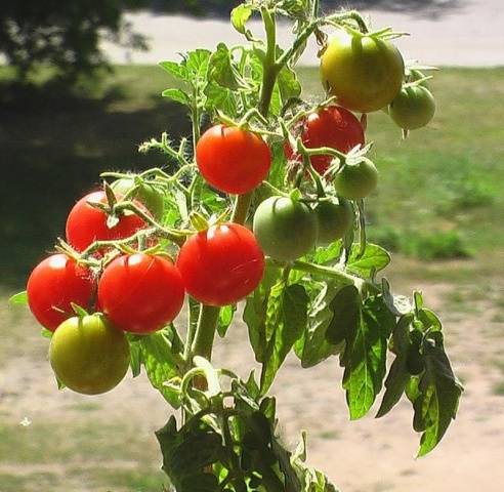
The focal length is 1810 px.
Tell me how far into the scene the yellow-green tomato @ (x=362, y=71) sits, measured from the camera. Approx. 66.0 cm
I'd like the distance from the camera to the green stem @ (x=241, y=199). Approx. 68.7 cm
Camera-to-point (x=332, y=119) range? Approx. 67.5 cm
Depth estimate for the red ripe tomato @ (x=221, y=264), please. Approx. 65.0 cm
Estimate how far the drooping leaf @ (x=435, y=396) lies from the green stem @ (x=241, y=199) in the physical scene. Approx. 11.0 cm
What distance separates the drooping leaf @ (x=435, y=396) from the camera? Approx. 70.9 cm
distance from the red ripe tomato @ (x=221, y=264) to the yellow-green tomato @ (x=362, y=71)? Approx. 8.7 cm
